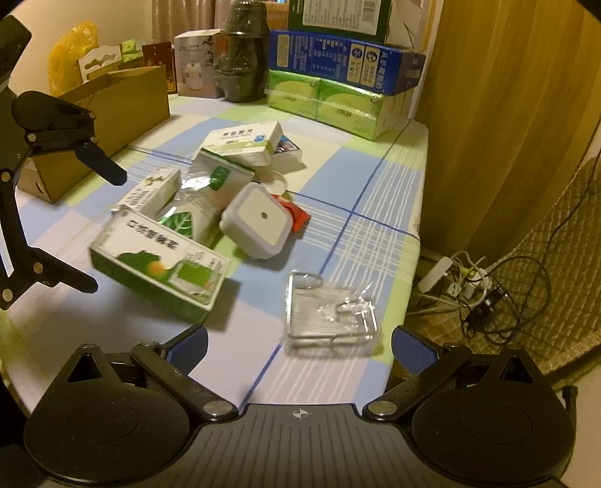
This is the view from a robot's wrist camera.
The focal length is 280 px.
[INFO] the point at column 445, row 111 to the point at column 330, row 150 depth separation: 112 millimeters.
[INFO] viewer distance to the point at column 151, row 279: 195 millimeters.
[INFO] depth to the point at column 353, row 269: 287 millimeters.
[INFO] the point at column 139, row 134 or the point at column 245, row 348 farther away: The point at column 139, row 134.
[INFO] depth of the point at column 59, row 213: 307 millimeters.
